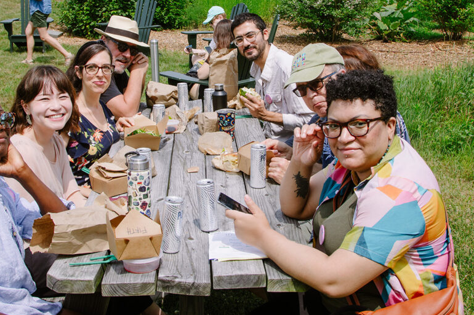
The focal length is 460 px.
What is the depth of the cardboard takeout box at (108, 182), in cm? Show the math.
Endpoints: (108, 155), (108, 196)
Physical size ≈ 22.0 cm
Size in pixels = 196 - 155 = 41 px
Distance from the camera = focal length * physical size / size in pixels = 460 * 22.0 / 41 = 246.8 cm
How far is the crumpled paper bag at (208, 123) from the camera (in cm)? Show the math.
Endpoints: (201, 112), (201, 134)
Physical size ≈ 16.5 cm
Size in pixels = 134 - 112 = 22 px
Distance from the camera = focal length * physical size / size in pixels = 460 * 16.5 / 22 = 345.0 cm
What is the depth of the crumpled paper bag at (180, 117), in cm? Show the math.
Endpoints: (165, 111), (199, 111)
Physical size ≈ 27.5 cm
Size in pixels = 199 - 165 = 34 px
Distance from the camera = focal length * physical size / size in pixels = 460 * 27.5 / 34 = 372.1 cm
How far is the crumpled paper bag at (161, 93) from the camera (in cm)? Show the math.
Endpoints: (145, 93), (177, 93)
Physical size ≈ 29.3 cm
Size in pixels = 177 - 145 = 32 px
Distance from the camera = focal length * physical size / size in pixels = 460 * 29.3 / 32 = 421.2 cm
